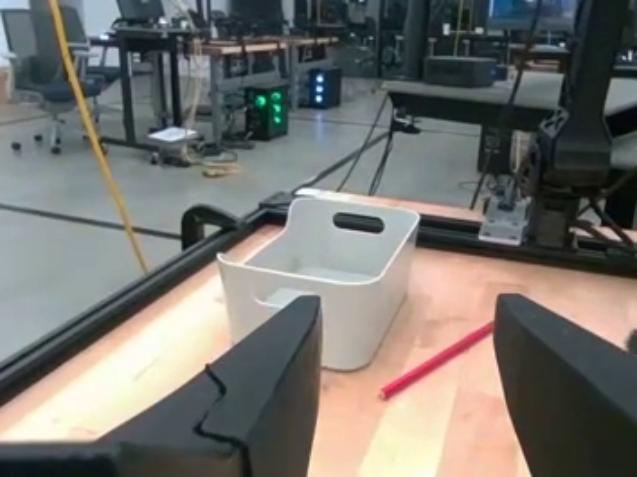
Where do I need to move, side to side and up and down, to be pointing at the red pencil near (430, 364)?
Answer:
right 5 cm / down 22 cm
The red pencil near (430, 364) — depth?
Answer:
48 cm
